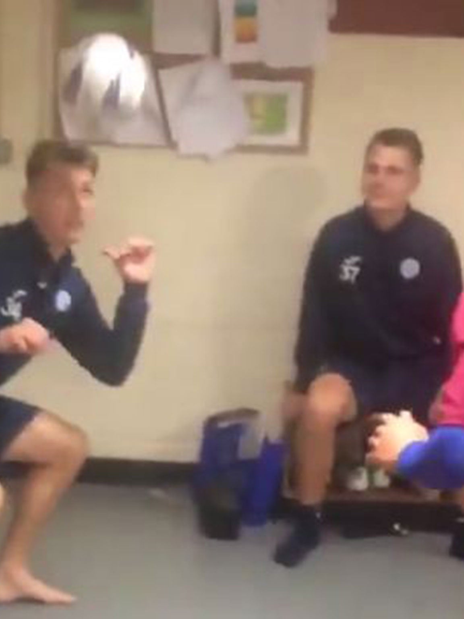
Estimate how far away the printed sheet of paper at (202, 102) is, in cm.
372.9
